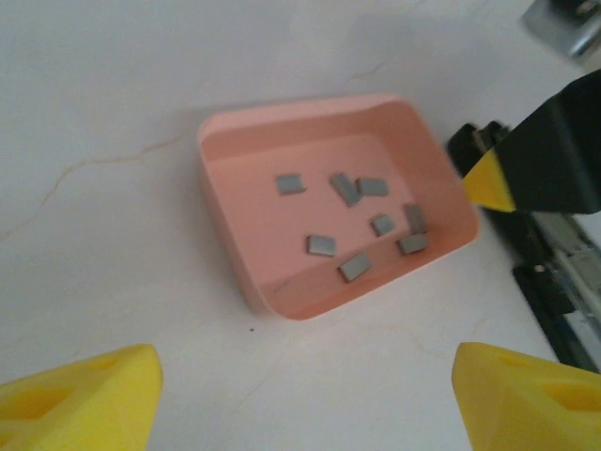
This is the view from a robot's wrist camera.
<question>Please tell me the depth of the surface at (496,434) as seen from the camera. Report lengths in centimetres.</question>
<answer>about 7.5 centimeters</answer>
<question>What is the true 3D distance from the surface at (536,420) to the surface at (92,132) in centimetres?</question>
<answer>about 25.5 centimeters</answer>
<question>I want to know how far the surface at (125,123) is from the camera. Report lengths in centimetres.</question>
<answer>about 23.9 centimeters</answer>
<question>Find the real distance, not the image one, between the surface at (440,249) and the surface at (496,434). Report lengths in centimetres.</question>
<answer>about 21.4 centimeters</answer>
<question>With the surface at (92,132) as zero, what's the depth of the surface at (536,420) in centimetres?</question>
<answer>about -16.7 centimeters</answer>
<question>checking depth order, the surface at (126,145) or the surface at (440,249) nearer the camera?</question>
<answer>the surface at (126,145)</answer>
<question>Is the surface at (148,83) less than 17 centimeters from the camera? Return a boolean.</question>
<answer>false</answer>
